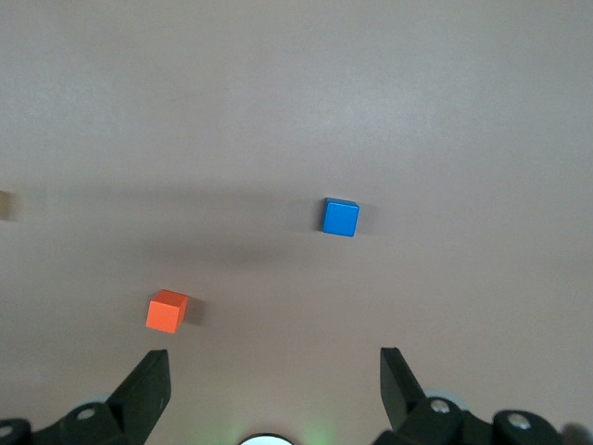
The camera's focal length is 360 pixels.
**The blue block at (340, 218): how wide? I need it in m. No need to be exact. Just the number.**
0.05

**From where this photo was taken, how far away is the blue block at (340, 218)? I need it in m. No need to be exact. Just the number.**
0.56

